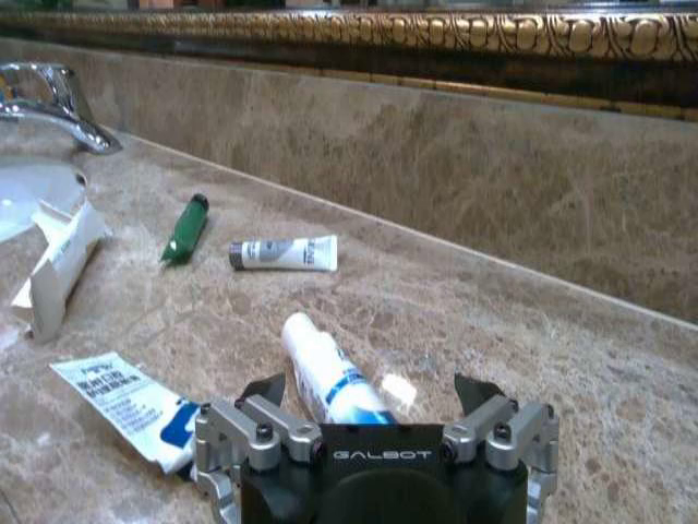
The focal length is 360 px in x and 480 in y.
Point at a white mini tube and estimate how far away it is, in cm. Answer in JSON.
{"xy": [283, 254], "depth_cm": 37.8}
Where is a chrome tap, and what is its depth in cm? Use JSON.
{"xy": [45, 104], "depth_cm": 64.9}
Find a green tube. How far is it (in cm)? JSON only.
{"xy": [185, 228], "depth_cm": 41.7}
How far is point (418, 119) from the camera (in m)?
0.38
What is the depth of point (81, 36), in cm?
73.3
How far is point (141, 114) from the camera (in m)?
0.71
